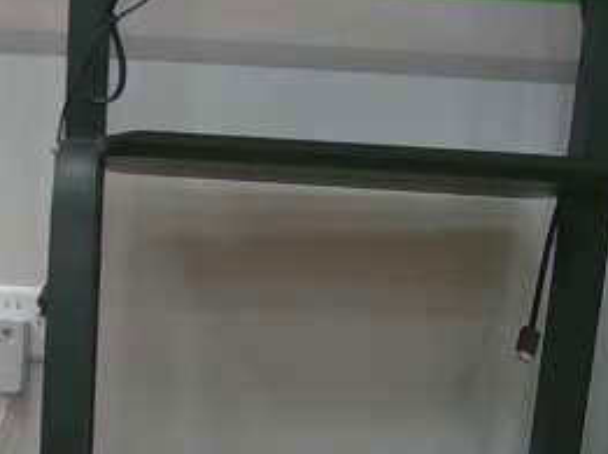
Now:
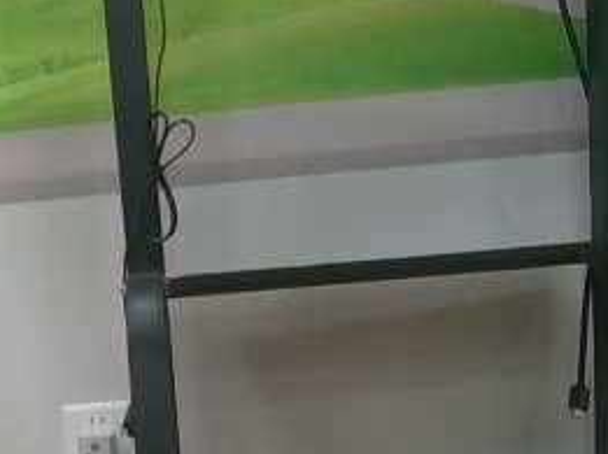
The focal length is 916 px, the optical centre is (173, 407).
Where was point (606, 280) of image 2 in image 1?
[573, 223]
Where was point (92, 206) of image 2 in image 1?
[32, 67]
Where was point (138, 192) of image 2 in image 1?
[87, 39]
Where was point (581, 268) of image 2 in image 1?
[549, 205]
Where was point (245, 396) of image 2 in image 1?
[176, 301]
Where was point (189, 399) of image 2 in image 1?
[116, 295]
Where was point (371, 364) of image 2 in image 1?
[314, 284]
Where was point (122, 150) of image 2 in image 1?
out of view
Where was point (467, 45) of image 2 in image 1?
out of view
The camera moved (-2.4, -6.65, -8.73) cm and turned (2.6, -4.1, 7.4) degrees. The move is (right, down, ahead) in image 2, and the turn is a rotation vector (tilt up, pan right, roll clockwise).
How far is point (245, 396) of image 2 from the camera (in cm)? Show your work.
In image 1: (176, 301)
Lens distortion: small
Without the rotation = (176, 301) rotated by (-2.6, 4.1, -7.4) degrees = (230, 339)
Disparity in y = 339 - 396 = -57 px
Pixels from centre = 339 - 407 = -68 px
Depth = (focal length * move down - pixels from centre * move ahead) / disparity = (916 * (-6.65) - (-68) * (-8.73)) / (-57) = (-6091.4 - 593.64) / (-57) = -6685.04 / (-57) = 117.3 cm
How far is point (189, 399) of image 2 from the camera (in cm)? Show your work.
In image 1: (116, 295)
Lens distortion: small
Without the rotation = (116, 295) rotated by (-2.6, 4.1, -7.4) degrees = (170, 341)
Disparity in y = 341 - 399 = -58 px
Pixels from centre = 341 - 407 = -66 px
Depth = (focal length * move down - pixels from centre * move ahead) / disparity = (916 * (-6.65) - (-66) * (-8.73)) / (-58) = (-6091.4 - 576.18) / (-58) = -6667.58 / (-58) = 115.0 cm
